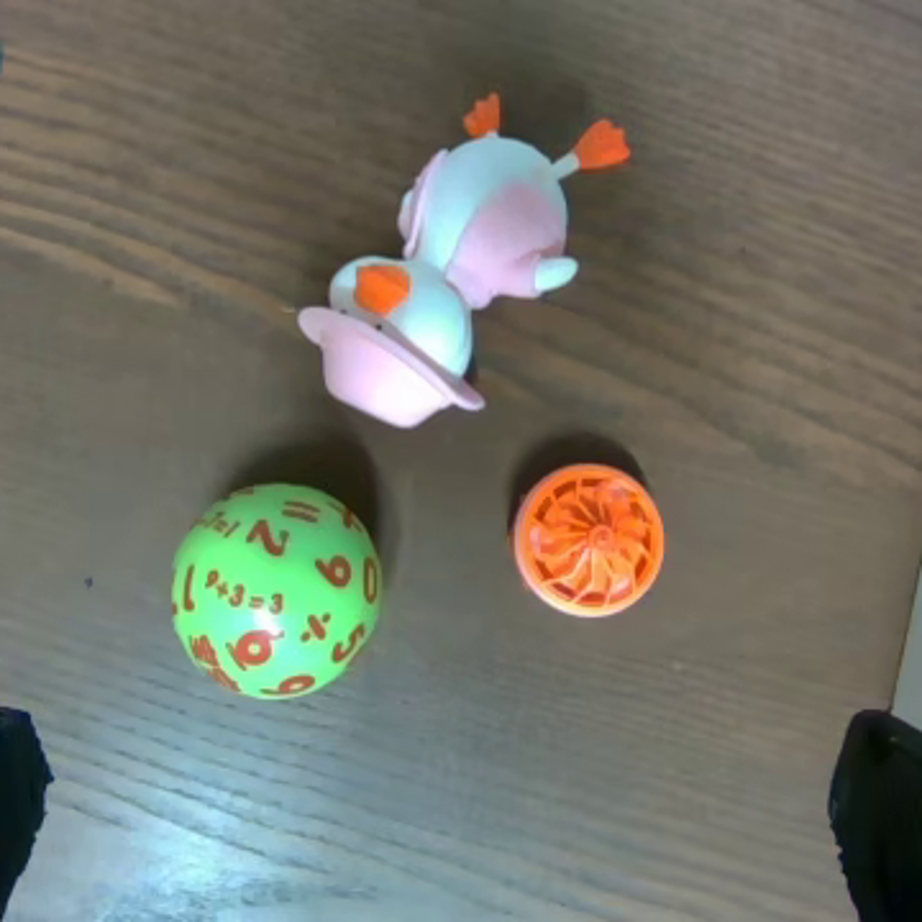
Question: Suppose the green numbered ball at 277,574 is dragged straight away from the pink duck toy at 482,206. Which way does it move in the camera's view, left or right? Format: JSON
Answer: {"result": "left"}

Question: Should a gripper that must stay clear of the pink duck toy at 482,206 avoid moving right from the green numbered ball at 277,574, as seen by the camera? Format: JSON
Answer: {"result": "yes"}

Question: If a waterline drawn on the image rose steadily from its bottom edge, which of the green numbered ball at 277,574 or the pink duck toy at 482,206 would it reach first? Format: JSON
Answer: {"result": "the green numbered ball"}

